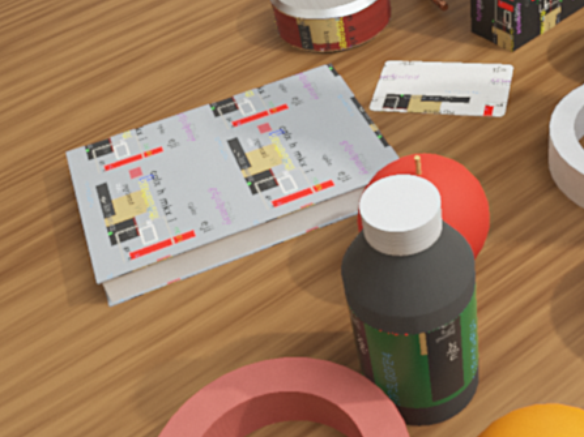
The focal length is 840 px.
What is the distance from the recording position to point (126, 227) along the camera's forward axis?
0.469 m

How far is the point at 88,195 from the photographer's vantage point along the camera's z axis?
49.5 cm

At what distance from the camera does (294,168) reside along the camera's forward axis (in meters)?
0.480

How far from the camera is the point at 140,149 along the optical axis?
518 millimetres

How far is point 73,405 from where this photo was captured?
414 mm

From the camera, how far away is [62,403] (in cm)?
41.6

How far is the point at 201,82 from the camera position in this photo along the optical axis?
593 millimetres

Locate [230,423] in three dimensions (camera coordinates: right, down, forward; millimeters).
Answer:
(-27, 90, 373)

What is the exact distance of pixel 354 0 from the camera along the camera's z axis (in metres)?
0.570

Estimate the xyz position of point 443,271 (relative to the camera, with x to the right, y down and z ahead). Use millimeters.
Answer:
(58, 20, 315)

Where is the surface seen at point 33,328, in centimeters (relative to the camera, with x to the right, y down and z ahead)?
(-13.6, 5.8, 45.6)

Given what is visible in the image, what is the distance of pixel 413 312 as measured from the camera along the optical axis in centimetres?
31.5
